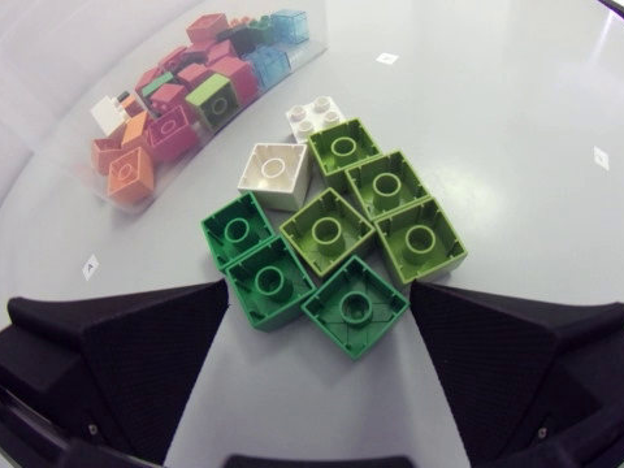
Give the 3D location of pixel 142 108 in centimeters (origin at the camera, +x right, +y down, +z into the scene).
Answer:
(-10.1, -7.2, 14.2)

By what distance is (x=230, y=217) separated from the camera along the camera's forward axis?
15.1 centimetres

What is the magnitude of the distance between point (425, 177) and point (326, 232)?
0.07m

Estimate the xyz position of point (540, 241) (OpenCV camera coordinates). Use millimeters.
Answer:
(124, 6, 125)

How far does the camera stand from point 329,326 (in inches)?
4.81

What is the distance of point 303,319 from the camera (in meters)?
0.14

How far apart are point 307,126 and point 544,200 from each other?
0.489 feet

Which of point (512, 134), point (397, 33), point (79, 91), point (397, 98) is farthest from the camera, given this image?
point (397, 33)

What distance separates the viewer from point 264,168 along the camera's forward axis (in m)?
0.15

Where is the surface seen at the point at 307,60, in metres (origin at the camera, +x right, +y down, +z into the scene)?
(-0.005, -0.149, 0.223)

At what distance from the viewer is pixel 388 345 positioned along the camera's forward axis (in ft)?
0.41

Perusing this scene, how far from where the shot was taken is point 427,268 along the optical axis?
123 mm

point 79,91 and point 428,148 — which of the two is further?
point 428,148

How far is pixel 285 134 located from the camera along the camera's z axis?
19.2 centimetres

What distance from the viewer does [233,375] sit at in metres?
0.13

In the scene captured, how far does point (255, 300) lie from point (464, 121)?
0.558ft

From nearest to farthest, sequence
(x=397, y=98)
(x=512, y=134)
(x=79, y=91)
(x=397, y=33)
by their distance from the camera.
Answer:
(x=79, y=91) < (x=512, y=134) < (x=397, y=98) < (x=397, y=33)

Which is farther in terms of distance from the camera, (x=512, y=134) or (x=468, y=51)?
(x=468, y=51)

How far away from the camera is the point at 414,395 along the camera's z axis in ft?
0.37

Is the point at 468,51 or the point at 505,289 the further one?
the point at 468,51

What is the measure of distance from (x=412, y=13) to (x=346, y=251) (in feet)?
0.95

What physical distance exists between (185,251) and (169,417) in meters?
0.12

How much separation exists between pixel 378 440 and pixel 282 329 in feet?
0.23
